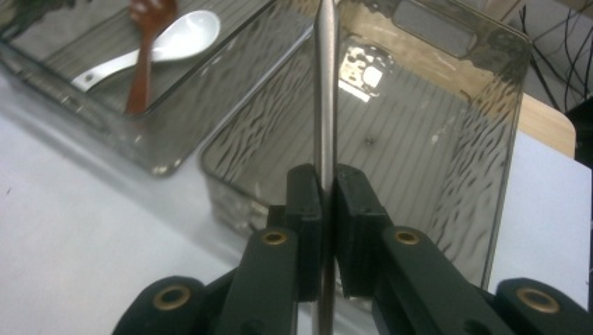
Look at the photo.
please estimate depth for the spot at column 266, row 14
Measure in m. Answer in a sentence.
It's roughly 0.218 m from the lens.

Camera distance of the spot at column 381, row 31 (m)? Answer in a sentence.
The camera is 0.322 m from the spot at column 381, row 31.

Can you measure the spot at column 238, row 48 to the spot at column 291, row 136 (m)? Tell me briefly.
Somewhere around 0.083 m.

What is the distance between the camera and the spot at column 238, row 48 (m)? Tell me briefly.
0.208 m.

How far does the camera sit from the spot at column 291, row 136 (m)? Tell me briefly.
Around 0.258 m.

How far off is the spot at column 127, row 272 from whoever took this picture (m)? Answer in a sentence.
It's about 0.190 m away.

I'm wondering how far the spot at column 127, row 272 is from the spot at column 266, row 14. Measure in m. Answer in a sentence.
I'd say 0.198 m.

